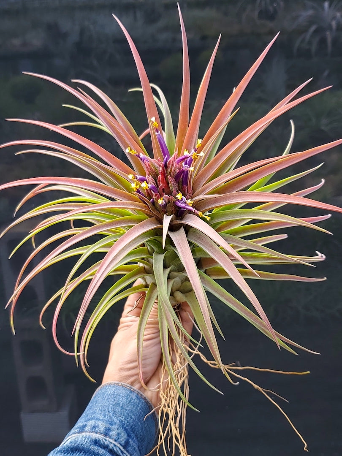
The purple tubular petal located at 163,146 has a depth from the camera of 50.6 cm.
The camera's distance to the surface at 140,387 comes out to 59.8 cm.
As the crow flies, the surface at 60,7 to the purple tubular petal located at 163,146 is 40.4 cm.
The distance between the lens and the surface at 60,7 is 75.8 cm.
